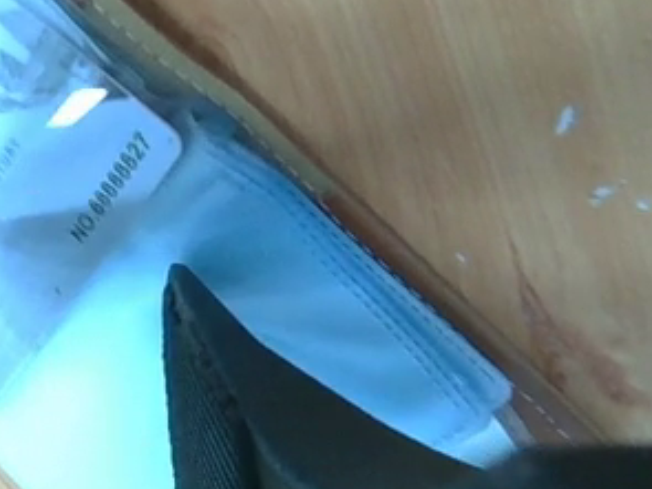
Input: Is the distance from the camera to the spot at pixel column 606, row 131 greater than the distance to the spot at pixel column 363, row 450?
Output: yes
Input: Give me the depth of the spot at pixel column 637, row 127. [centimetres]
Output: From where the picture was taken, the spot at pixel column 637, row 127 is about 12.5cm away.
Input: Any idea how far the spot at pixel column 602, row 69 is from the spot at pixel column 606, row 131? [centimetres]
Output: Going straight from the spot at pixel column 602, row 69 to the spot at pixel column 606, row 131 covers 0.8cm.
